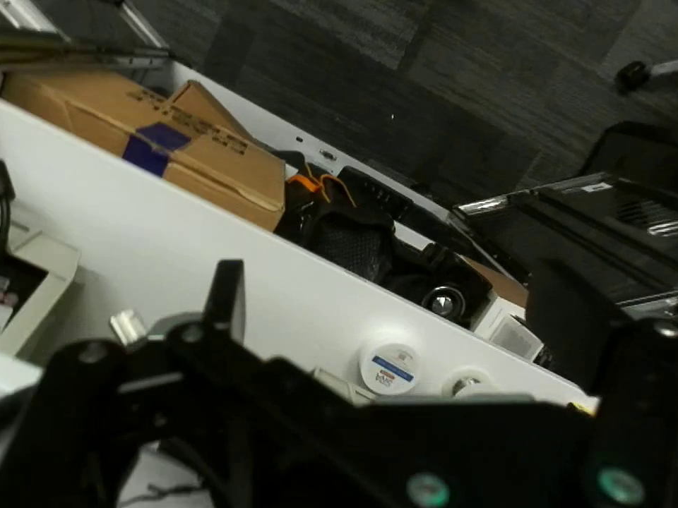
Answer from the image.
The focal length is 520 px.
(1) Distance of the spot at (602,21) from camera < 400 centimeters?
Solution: Yes.
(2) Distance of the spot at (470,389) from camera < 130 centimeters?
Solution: Yes.
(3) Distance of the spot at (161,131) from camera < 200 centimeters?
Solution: Yes.
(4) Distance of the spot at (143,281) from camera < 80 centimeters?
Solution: Yes.
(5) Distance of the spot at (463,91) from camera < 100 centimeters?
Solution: No.
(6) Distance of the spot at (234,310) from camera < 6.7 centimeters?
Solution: No.
